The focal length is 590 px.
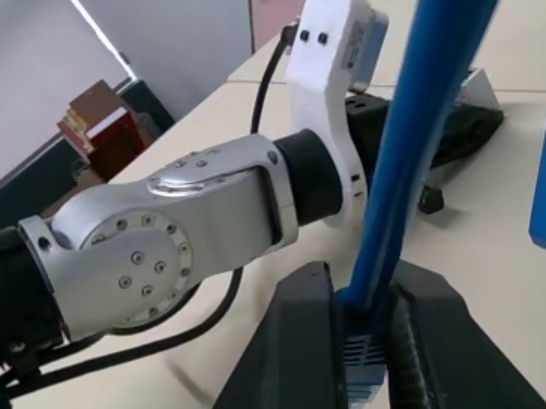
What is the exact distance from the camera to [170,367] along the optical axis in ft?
1.12

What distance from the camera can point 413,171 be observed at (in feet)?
0.21

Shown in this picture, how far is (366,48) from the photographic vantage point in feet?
0.91

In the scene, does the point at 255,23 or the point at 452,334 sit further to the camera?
the point at 255,23

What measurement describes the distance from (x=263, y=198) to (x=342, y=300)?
0.20 metres

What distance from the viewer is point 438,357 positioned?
6.6cm

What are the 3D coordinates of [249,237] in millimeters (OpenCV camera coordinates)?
(-11, 16, 283)

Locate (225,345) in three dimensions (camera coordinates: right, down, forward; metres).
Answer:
(-0.027, 0.080, 0.332)

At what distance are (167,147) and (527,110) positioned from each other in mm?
420

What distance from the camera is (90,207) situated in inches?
10.06

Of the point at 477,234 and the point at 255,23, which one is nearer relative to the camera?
the point at 477,234

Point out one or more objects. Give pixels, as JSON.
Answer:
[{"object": "blue cable", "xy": [435, 77]}]

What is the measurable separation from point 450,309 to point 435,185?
0.27 m

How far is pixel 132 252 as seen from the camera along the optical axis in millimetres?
254

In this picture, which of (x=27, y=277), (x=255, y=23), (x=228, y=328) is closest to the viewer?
(x=27, y=277)

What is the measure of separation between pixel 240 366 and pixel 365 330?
0.02 m

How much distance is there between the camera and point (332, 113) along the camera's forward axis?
10.98 inches

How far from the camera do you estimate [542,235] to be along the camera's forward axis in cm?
20.2
